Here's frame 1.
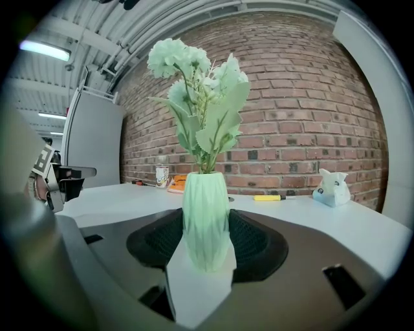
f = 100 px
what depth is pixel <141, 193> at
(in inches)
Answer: Estimated at 15.7 in.
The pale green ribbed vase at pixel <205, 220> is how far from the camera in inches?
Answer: About 3.3 in.
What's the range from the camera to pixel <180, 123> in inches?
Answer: The camera is 3.9 in from pixel <180, 123>.
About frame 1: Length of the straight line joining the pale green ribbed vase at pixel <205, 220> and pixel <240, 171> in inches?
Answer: I'd say 14.4 in.
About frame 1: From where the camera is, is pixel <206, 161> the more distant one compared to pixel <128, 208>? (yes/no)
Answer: No
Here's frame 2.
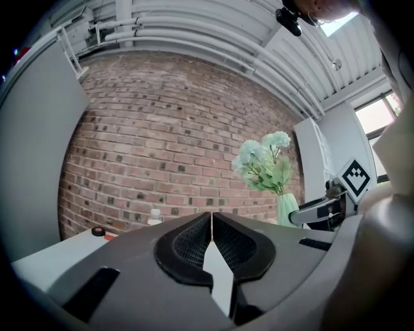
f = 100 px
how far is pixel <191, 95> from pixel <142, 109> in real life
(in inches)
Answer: Just about 14.7 in.
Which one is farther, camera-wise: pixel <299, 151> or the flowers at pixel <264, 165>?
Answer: Pixel <299, 151> is further away.
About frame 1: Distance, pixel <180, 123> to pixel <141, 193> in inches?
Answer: Around 17.6 in.
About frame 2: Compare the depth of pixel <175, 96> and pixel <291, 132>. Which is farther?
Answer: Pixel <291, 132> is the more distant one.
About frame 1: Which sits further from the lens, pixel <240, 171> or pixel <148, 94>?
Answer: Pixel <148, 94> is more distant.
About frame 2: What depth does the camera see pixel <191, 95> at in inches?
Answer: About 25.7 in.
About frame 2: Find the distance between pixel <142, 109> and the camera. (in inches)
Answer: 20.2 in or so.
